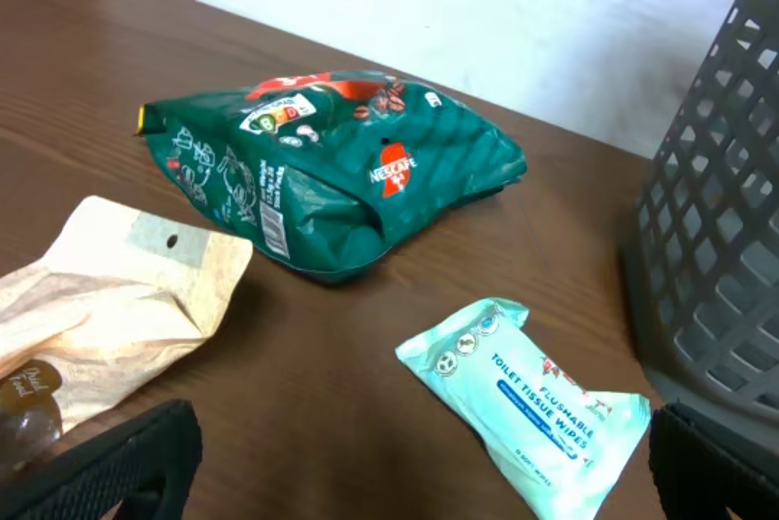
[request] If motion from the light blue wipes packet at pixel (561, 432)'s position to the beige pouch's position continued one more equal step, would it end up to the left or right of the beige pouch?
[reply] left
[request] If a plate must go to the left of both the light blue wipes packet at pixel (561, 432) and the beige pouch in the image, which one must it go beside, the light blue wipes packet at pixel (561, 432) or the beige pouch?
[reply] the beige pouch
